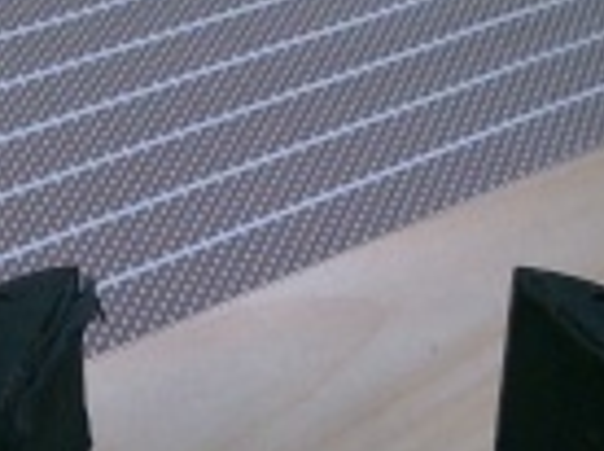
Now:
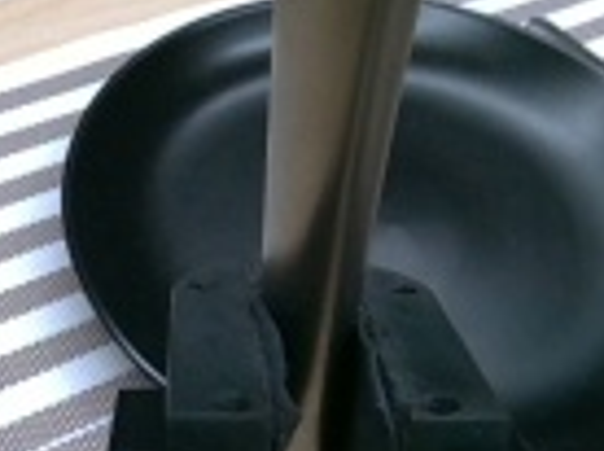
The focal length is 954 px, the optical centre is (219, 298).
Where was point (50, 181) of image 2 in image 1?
out of view
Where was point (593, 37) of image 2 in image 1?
out of view
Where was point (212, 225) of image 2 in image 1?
out of view
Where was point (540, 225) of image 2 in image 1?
out of view
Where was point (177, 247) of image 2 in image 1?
out of view
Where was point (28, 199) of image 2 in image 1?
out of view
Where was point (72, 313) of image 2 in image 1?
out of view
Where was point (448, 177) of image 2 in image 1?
out of view
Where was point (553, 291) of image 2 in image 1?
out of view
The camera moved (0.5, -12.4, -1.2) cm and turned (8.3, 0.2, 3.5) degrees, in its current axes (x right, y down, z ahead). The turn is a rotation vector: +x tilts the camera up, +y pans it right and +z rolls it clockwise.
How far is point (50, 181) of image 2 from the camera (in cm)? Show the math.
Match in image 1: out of view, so can't triangulate
Depth ~ 33.0 cm
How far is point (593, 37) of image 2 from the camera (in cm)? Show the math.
Match in image 1: out of view, so can't triangulate
Depth ~ 39.9 cm
